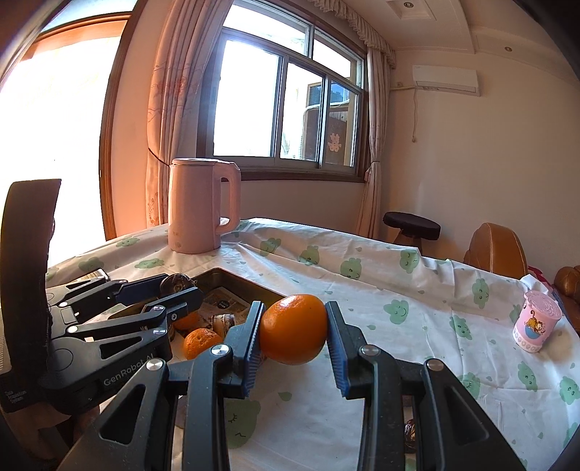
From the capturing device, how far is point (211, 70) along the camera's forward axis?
2.894ft

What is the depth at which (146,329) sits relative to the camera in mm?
103

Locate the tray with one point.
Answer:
(232, 277)

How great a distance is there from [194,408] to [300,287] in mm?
333

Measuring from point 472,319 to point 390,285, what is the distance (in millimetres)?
183

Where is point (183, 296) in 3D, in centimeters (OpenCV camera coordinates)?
(-7.9, 3.4, 14.5)

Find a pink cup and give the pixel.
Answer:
(536, 322)

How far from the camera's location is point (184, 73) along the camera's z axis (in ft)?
2.33

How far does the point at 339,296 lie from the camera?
36.5 centimetres

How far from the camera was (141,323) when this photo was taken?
0.10m

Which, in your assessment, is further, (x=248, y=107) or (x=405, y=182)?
(x=405, y=182)

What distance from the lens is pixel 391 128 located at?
6.994ft

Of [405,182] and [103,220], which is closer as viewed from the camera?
[103,220]

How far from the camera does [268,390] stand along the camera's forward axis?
0.19 m

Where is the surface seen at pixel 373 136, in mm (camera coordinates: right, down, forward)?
(833, -1169, 1970)

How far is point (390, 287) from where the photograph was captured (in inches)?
15.26

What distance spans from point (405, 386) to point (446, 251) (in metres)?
2.56

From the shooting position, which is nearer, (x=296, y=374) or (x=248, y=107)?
(x=296, y=374)

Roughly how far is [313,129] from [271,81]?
0.59 meters
